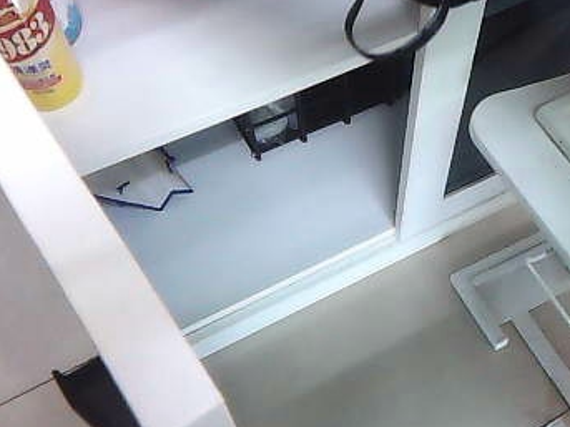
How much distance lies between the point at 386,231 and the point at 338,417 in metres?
0.281

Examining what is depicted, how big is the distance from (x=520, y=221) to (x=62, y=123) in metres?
0.789

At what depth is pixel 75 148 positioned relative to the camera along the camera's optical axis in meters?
0.714

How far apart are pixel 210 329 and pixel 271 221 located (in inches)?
7.22

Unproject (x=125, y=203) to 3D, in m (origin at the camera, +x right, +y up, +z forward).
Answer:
(-0.233, 0.014, 1.156)

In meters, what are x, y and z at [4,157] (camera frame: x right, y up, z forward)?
(-0.074, 0.015, 0.215)

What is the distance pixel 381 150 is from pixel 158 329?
40.77 inches

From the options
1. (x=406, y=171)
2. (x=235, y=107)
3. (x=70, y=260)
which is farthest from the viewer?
(x=406, y=171)

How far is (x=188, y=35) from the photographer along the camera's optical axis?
0.783 metres

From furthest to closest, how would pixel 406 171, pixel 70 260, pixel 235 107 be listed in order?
1. pixel 406 171
2. pixel 235 107
3. pixel 70 260

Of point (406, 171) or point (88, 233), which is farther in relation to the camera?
point (406, 171)

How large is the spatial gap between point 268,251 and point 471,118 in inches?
15.67

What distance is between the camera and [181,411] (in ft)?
0.583

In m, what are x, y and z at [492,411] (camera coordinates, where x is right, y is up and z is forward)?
(0.302, -0.290, 1.072)

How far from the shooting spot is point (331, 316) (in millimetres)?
1169

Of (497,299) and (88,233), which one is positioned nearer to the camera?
(88,233)

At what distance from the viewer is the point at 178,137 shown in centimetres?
73.3

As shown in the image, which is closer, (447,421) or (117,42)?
(117,42)

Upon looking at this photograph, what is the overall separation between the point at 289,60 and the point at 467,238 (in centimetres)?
58.1

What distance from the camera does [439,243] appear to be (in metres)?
1.221

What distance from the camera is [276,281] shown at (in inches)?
43.06

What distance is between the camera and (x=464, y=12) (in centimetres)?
75.2

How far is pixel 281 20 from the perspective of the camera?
0.788m
